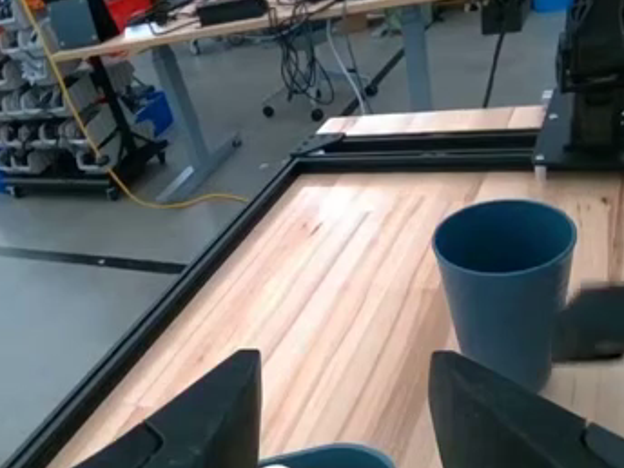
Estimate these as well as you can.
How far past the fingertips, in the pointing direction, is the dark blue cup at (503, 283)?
229 mm
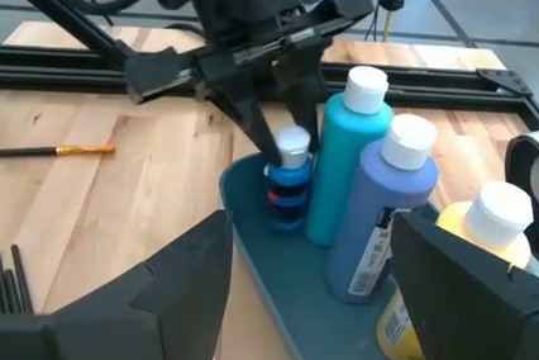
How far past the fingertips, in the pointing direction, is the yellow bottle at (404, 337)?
124 mm
